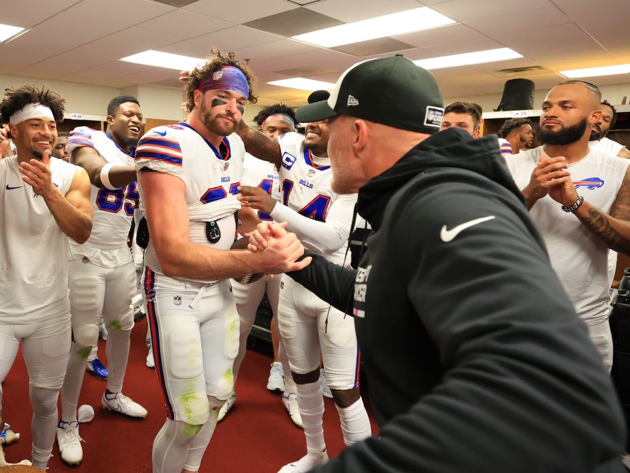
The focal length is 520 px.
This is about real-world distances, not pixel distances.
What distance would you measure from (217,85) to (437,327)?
6.04 ft

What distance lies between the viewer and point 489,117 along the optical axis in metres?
7.50

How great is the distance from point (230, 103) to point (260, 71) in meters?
7.58

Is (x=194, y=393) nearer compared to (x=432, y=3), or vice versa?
(x=194, y=393)

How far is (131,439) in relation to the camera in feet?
10.0

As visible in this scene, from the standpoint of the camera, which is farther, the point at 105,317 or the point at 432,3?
the point at 432,3

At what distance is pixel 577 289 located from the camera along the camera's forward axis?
8.10 ft

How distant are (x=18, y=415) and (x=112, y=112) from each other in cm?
209

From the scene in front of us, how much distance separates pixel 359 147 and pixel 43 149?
1.91m

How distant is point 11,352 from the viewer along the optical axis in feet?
7.25

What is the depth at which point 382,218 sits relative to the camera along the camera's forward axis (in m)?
1.03

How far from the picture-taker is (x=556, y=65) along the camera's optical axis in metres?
8.83

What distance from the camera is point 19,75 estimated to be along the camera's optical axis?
33.1 feet

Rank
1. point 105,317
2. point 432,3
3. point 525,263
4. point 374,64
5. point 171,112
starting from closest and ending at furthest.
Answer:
point 525,263 < point 374,64 < point 105,317 < point 432,3 < point 171,112

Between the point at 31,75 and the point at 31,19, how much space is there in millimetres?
4692

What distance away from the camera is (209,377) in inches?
83.9

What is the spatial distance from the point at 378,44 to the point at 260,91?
5307mm

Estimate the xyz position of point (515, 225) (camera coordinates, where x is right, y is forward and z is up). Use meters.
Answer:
(0.26, 0.68, 0.01)

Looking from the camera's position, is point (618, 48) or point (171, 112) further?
point (171, 112)

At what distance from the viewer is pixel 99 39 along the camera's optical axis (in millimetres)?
7145

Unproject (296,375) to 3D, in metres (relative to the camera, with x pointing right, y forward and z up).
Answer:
(-0.10, 2.78, -0.74)

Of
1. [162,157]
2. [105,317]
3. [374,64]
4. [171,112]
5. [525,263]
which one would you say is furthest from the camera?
[171,112]

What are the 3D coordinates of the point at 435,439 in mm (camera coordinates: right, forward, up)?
(124, 542, -210)
